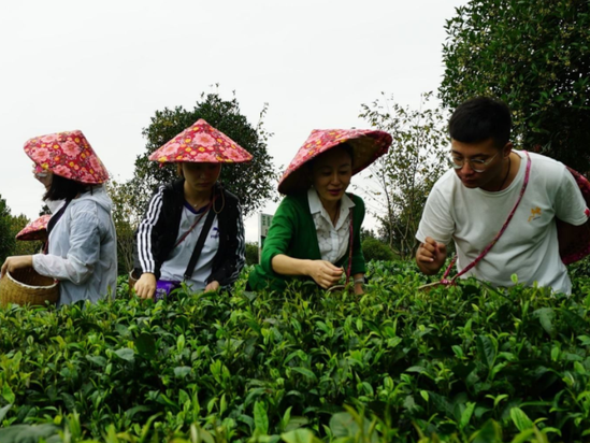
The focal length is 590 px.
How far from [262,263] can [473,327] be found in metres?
1.42

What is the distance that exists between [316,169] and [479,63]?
5.64m

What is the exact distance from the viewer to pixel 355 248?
3702 mm

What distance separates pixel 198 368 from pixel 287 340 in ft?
1.14

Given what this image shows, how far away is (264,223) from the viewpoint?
10.4m

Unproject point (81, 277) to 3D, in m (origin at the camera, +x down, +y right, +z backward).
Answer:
(0.36, -1.38, -3.81)

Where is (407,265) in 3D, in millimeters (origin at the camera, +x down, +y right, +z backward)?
(624, 1618, -8449)

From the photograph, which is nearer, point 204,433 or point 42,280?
point 204,433

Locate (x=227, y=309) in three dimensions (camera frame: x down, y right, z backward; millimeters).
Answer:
(415, -321, -2796)

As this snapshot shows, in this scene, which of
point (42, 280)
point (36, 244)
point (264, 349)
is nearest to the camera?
point (264, 349)

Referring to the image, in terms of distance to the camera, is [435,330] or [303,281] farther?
[303,281]

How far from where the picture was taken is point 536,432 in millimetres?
1065

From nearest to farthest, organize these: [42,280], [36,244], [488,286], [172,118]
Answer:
1. [488,286]
2. [42,280]
3. [172,118]
4. [36,244]

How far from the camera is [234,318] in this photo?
239 cm

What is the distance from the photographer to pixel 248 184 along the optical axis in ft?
66.0

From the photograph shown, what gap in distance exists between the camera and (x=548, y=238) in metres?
3.30

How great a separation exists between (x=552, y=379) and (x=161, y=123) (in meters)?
19.4

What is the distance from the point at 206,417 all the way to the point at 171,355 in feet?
1.70

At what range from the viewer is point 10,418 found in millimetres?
1588

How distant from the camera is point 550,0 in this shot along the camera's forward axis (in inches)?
293

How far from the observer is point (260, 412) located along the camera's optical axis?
1.46 meters

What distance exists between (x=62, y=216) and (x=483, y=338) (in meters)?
3.08

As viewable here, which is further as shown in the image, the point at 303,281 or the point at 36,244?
the point at 36,244
